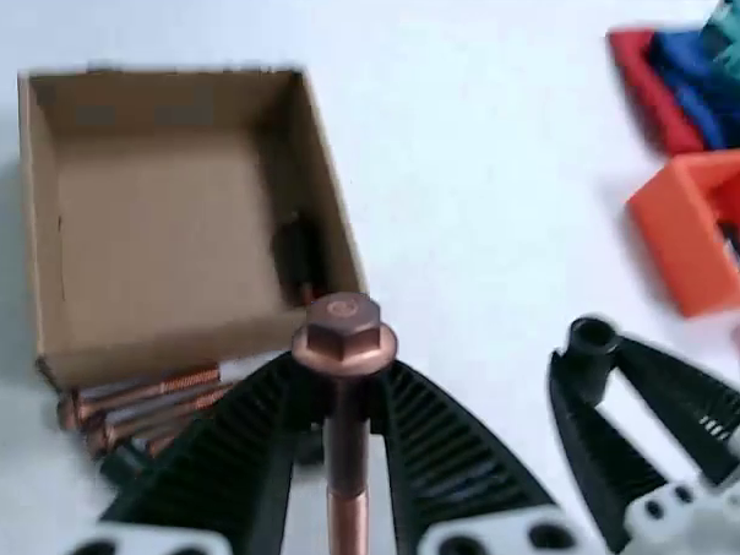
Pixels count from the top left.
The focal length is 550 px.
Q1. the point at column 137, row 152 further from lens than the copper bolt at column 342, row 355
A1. yes

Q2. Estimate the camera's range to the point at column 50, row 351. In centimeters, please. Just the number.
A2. 24.6

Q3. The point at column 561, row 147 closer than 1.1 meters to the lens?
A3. yes

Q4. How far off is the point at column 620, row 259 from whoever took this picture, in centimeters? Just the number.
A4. 40.3

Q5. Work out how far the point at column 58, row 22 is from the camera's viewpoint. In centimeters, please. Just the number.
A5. 37.2

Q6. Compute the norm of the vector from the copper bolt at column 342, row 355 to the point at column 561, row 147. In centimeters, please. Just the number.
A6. 37.7

